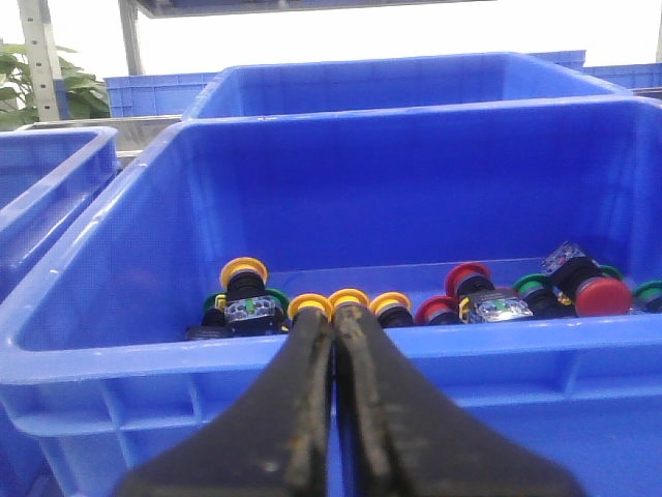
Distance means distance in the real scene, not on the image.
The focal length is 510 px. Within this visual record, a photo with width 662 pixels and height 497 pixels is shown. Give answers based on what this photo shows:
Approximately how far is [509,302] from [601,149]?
0.20 m

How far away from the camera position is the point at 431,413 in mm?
72

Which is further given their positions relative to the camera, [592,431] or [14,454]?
[14,454]

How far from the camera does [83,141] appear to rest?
1.459ft

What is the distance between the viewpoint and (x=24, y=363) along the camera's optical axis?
17.2 cm

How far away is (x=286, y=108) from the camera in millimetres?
767

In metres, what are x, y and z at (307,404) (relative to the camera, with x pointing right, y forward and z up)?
(-0.004, 0.075, -0.026)

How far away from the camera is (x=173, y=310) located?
37.9cm

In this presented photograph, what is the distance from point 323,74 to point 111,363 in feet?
2.10

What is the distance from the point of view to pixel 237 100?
722mm

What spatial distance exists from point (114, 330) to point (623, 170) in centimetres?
44.1

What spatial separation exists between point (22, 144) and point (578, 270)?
18.84 inches

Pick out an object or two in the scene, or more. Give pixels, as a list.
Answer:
- supply bin (113, 341)

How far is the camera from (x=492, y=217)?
495 mm

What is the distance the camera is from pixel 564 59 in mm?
1469

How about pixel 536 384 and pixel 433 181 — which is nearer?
pixel 536 384

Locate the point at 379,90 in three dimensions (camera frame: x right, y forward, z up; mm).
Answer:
(71, 761, 202)

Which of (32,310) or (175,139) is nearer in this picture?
(32,310)
